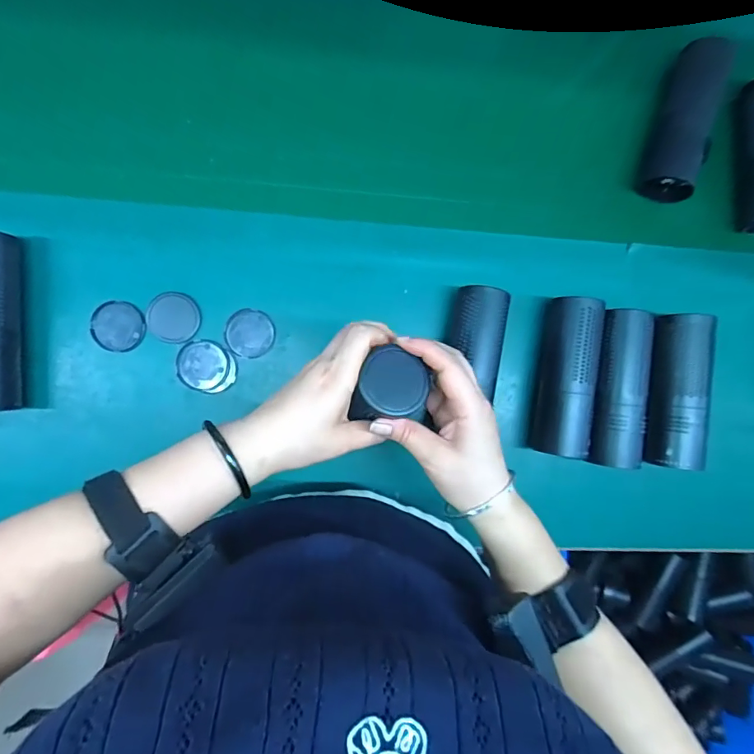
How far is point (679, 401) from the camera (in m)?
0.496
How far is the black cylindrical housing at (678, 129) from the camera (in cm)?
51.7
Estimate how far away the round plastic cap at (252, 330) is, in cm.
49.4
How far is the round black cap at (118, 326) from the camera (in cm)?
47.7
